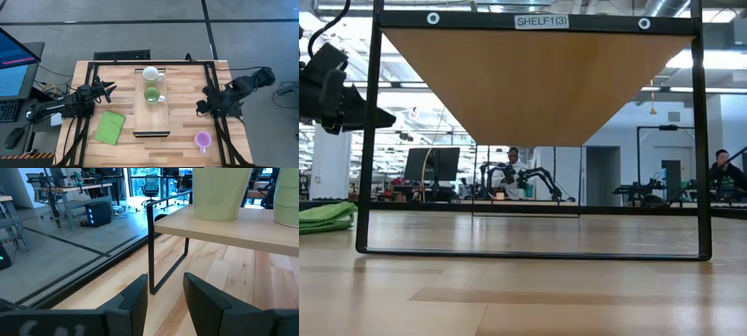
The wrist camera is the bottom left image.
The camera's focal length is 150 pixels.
Tell me how to nudge the arm so it's aiming right at the green mug near x=287, y=191. Measure in millimetres.
Answer:
178 millimetres right, 65 millimetres up
Relative to the gripper, how far over to the left or right is the white mug near x=219, y=193 in millimetres?
Answer:
96 millimetres right
Looking through the gripper camera, what's the vertical distance between the gripper's aim line and the white mug near x=219, y=193 in millimetres?
Answer:
63 millimetres up
distance from camera to the green mug near x=287, y=191 in millimetres?
Answer:
208 millimetres
Forward distance along the gripper's axis, fingertips to the white mug near x=219, y=193 in millimetres?
Answer:
155 millimetres
